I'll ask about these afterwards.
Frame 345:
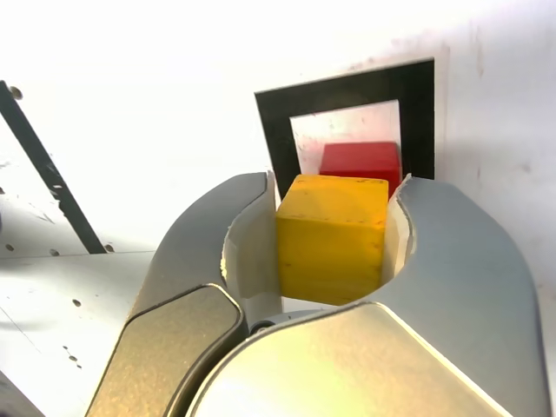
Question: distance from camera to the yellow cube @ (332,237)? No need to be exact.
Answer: 12 centimetres.

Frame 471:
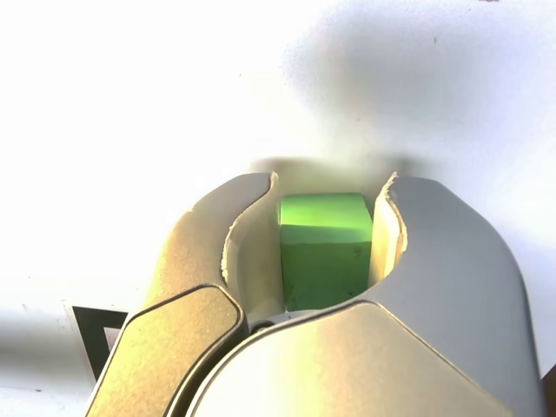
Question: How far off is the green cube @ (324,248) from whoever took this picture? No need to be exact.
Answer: 12 centimetres.

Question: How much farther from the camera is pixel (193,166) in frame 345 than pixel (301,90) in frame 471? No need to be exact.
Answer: 10 centimetres.

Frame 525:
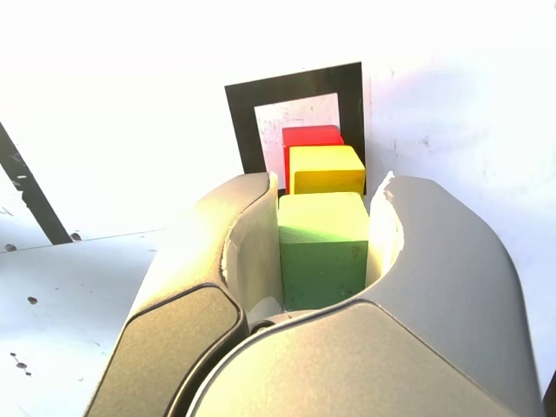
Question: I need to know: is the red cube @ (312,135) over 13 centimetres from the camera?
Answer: Yes.

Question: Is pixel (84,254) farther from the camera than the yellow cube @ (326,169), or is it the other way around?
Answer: Pixel (84,254).

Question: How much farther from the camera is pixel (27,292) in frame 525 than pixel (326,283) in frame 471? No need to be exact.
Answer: 21 centimetres.

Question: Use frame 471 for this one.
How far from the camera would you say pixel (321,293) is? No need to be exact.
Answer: 13 centimetres.

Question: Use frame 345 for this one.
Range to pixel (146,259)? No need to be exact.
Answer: 29 centimetres.

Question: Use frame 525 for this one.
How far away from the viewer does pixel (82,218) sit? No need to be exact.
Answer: 30 centimetres.

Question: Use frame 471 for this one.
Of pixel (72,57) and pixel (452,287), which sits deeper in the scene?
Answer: Pixel (72,57).

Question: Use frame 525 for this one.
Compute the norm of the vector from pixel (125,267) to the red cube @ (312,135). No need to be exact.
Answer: 22 centimetres.

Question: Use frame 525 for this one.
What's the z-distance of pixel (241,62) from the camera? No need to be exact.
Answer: 23 centimetres.

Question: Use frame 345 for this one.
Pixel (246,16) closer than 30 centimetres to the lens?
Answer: Yes.

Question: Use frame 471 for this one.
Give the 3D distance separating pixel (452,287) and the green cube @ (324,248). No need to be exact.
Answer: 6 centimetres.

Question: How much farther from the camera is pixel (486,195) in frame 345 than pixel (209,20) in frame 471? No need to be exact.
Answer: 7 centimetres.

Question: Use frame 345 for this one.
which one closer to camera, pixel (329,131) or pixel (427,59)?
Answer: Pixel (427,59).

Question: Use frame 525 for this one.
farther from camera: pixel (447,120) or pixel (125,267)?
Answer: Pixel (125,267).

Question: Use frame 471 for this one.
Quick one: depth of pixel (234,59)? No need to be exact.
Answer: 14 centimetres.

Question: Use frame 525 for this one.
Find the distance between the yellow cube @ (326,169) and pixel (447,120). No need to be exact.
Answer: 14 centimetres.

